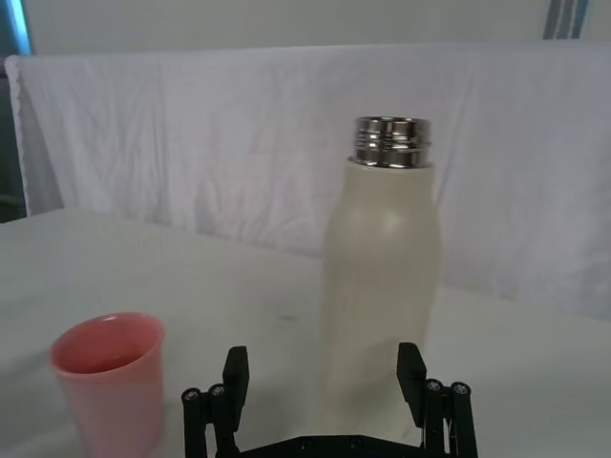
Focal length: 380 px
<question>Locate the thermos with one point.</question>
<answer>(382,258)</answer>
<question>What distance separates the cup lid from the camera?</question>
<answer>Not in this picture</answer>
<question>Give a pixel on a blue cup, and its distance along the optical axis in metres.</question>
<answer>No blue cup visible</answer>
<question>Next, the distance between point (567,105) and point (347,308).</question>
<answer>About 0.420 metres</answer>
